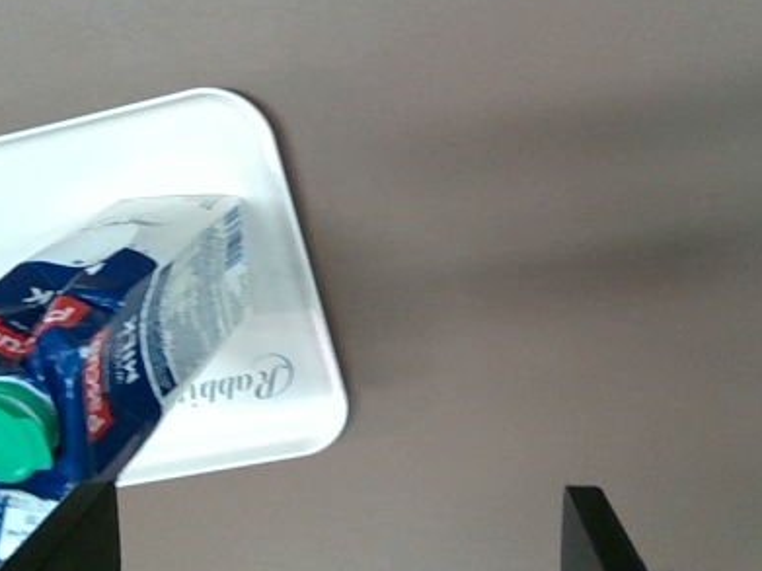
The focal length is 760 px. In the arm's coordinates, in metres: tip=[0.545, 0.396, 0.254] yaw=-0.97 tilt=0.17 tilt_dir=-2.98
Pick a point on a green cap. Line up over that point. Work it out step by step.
Green cap: at (0, 431)
Spot straight below the gripper: (408, 213)
Offset right in the picture ≈ -0.116 m
Offset up in the picture ≈ -0.020 m
Picture right, in the arm's axes = (cos(yaw), sin(yaw)) = (cos(-0.97), sin(-0.97)) = (0.565, -0.825)
Picture up, in the arm's axes = (-sin(yaw), cos(yaw)) = (0.825, 0.565)
Move = offset right * picture right + offset up * picture up = -0.116 * (0.565, -0.825) + (-0.020) * (0.825, 0.565) = (-0.082, 0.084) m
Target = tip + move = (0.545, 0.396) + (-0.082, 0.084) = (0.463, 0.480) m
Length of the move = sqrt((-0.082)^2 + 0.084^2) = 0.117 m
Already lined up (within 0.02 m)? 0.117 >= 0.02, so no
